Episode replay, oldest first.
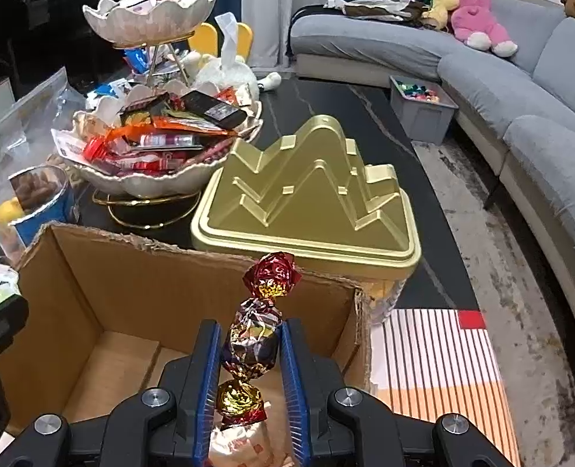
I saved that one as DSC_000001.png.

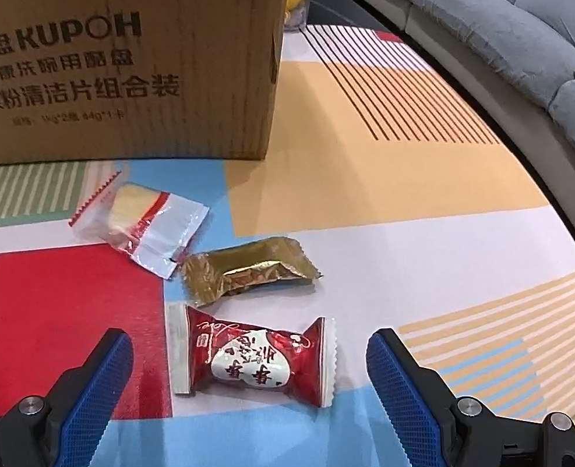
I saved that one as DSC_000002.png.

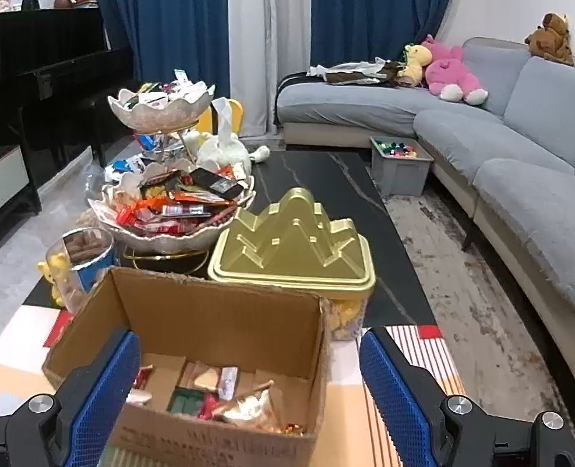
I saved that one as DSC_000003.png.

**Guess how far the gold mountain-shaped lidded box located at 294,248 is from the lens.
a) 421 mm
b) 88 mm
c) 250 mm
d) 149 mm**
a)

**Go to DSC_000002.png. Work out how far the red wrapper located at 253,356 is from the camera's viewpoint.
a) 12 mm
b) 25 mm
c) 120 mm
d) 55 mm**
c)

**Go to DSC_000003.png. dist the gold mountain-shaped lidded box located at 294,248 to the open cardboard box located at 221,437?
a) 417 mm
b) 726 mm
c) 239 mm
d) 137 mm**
c)

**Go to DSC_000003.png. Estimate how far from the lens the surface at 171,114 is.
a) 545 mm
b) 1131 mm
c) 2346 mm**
a)

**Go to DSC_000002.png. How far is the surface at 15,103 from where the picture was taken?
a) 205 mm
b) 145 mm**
b)

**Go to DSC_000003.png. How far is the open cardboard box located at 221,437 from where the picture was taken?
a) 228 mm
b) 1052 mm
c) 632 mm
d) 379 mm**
a)

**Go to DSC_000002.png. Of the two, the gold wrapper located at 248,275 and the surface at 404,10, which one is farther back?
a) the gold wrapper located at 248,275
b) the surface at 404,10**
b)

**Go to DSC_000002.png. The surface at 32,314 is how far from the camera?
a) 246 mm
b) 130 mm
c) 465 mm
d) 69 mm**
b)

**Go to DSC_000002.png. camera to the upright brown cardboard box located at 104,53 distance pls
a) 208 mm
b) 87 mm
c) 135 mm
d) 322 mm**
c)

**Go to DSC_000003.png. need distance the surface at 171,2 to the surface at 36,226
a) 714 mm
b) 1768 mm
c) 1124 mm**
b)

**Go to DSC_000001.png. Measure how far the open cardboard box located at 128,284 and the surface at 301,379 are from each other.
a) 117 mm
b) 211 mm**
b)

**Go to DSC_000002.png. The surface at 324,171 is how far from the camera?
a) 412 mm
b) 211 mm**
b)

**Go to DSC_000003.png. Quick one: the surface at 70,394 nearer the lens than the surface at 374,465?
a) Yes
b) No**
a)

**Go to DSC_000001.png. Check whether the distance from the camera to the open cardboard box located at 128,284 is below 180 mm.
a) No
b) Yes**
a)

